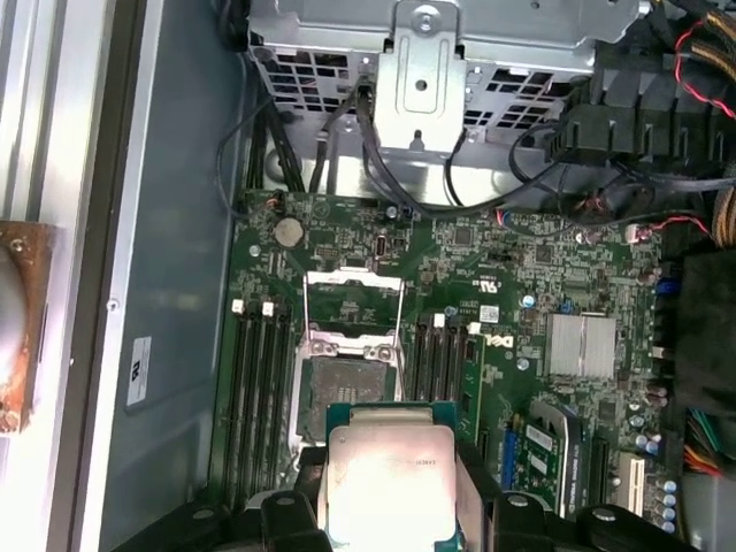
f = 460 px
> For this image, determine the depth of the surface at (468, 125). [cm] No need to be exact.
34
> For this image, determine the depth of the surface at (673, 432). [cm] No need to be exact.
30
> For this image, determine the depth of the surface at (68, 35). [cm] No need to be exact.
36
